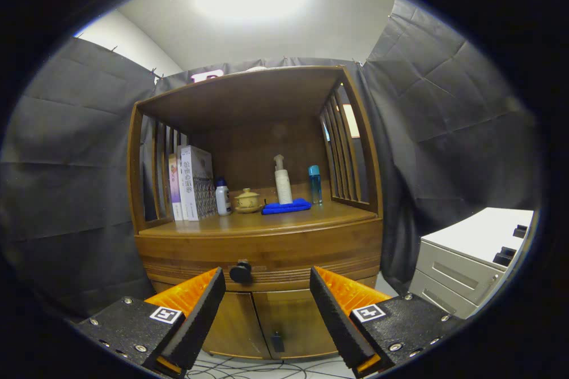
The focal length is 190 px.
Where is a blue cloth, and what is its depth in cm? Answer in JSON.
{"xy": [285, 207], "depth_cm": 50.2}
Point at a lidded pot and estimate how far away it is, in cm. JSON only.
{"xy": [247, 200], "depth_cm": 56.1}
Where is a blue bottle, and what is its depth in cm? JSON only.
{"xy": [314, 184], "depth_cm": 57.1}
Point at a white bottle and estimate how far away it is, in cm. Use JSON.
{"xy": [223, 198], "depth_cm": 56.8}
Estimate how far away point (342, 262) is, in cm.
30.3
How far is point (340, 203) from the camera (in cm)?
53.2
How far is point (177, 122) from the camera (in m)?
0.55
